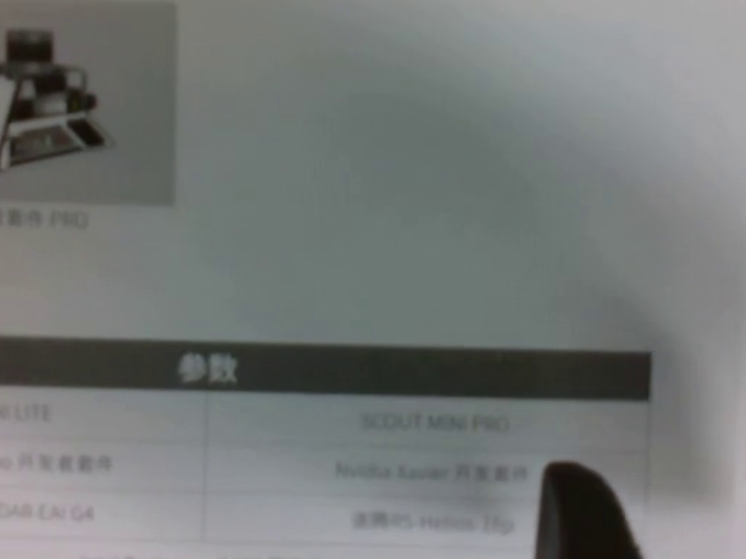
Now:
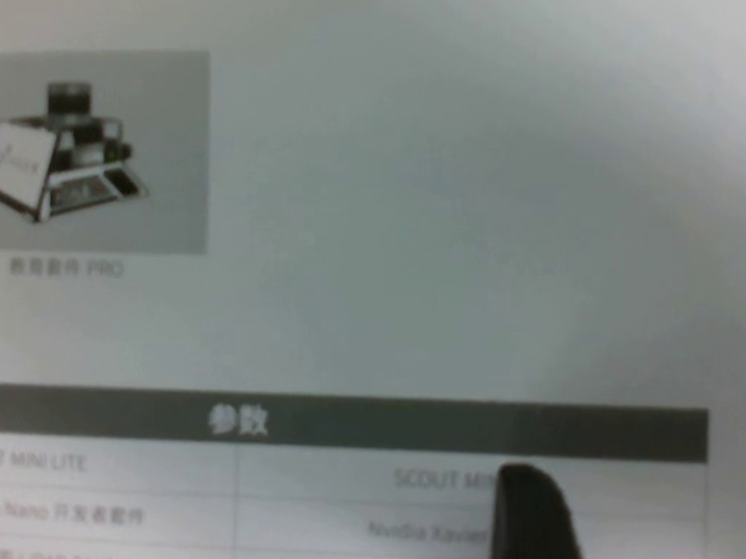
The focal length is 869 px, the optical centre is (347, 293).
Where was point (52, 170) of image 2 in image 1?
[12, 119]
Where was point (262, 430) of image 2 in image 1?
[231, 378]
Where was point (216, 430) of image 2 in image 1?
[185, 378]
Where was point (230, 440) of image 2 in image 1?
[200, 388]
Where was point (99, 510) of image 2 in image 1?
[66, 459]
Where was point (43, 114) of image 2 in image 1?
[2, 61]
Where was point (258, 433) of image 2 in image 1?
[227, 381]
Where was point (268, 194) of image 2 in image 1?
[236, 147]
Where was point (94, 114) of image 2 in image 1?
[56, 62]
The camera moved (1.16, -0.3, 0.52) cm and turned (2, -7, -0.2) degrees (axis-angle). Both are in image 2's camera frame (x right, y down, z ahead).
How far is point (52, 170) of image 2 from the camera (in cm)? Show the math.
In image 1: (12, 119)
Lens distortion: small
With the camera's turn undone = (12, 119) rotated by (-2, 7, 0.2) degrees = (131, 155)
Disparity in x = 131 − 52 = 79 px
Pixels from centre = 131 − 347 = -216 px
Depth = (focal length × move right − pixels from centre × move ahead) / disparity = (869 × 1.16 − (-216) × 0.52) / 79 = (1008.04 − (-112.32)) / 79 = 1120.36 / 79 = 14.2 cm
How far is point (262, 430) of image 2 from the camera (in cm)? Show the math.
In image 1: (231, 378)
Lens distortion: small
With the camera's turn undone = (231, 378) rotated by (-2, 7, 0.2) degrees = (337, 408)
Disparity in x = 337 − 262 = 75 px
Pixels from centre = 337 − 347 = -10 px
Depth = (focal length × move right − pixels from centre × move ahead) / disparity = (869 × 1.16 − (-10) × 0.52) / 75 = (1008.04 − (-5.2)) / 75 = 1013.24 / 75 = 13.5 cm
